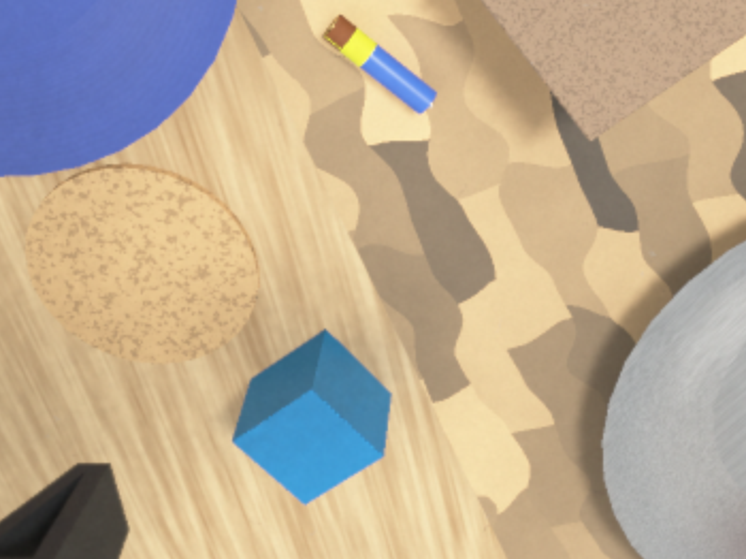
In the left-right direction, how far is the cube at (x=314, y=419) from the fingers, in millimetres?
I'd say 86 mm to the left.
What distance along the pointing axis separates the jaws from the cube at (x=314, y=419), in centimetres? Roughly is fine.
About 24 cm.
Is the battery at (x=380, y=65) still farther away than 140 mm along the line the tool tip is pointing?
yep
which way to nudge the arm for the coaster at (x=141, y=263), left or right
Should be left.
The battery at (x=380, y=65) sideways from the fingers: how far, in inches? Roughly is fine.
That's 2 in to the left.
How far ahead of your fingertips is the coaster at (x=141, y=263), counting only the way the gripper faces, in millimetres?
About 279 mm.
